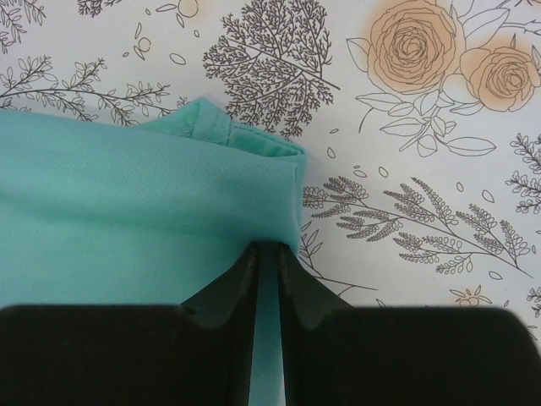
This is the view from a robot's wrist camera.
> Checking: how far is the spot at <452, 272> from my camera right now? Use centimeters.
Roughly 15.2 cm
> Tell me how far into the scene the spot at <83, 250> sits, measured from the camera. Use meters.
Roughly 0.155 m
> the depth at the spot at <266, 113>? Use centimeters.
Roughly 14.9 cm
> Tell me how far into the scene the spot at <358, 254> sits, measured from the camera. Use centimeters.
Roughly 15.4 cm
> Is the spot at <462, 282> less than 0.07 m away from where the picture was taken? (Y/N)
N
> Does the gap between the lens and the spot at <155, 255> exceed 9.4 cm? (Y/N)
Y
